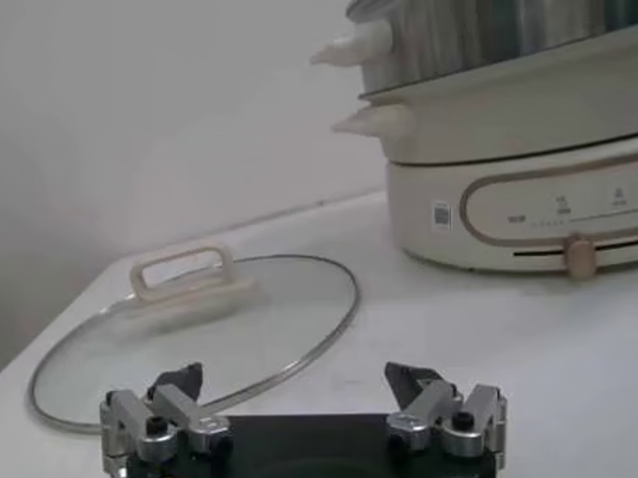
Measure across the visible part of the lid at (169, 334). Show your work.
Actual size ~ 29.1 cm
Edges: (45, 357), (358, 301)
Apparent size = sqrt((358 - 45)**2 + (357 - 301)**2) = 318 px
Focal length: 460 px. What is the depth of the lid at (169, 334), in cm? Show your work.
Depth = focal length * actual size / apparent size = 460 * 29.1 / 318 = 42.1 cm
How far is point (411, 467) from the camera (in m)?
0.140
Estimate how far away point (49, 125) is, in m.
0.702
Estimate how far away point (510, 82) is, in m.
0.282
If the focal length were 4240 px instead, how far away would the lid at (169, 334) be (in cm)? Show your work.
Depth = focal length * actual size / apparent size = 4240 * 29.1 / 318 = 388.0 cm
